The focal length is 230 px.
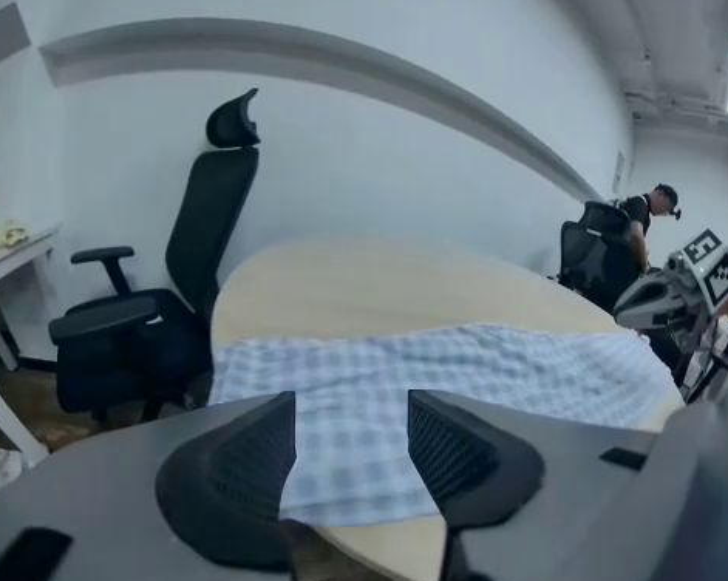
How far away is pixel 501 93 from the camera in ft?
3.106

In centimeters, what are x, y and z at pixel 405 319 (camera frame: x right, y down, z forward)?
(6.1, 4.2, 33.9)

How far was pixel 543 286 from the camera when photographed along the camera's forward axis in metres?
0.628

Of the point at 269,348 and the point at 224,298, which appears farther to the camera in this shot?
the point at 224,298

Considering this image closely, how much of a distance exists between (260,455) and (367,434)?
4.54 inches

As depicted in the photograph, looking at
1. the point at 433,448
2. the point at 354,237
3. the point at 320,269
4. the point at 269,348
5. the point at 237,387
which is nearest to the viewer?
the point at 433,448

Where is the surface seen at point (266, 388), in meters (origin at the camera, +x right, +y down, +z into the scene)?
(-0.081, 0.084, 0.181)

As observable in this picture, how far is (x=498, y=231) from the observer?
61.91 inches

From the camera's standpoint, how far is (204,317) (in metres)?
0.589

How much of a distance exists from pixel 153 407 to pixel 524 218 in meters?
2.482

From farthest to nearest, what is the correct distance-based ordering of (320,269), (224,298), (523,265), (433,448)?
(523,265) → (320,269) → (224,298) → (433,448)

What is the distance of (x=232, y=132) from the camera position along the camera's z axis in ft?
1.842

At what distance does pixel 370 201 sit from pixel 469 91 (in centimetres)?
76.5

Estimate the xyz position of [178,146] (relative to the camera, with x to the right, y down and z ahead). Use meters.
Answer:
(-0.718, -0.556, 0.663)

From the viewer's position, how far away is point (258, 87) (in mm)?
689

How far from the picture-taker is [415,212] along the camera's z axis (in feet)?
4.013

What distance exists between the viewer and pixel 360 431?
0.542ft

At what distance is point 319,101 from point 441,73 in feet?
1.892

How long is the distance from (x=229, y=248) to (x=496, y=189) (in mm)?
1659

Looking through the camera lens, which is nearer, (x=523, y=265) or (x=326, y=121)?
(x=326, y=121)

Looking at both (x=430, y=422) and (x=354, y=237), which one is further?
(x=354, y=237)

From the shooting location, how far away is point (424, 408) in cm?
8.6

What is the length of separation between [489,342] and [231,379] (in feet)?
0.958
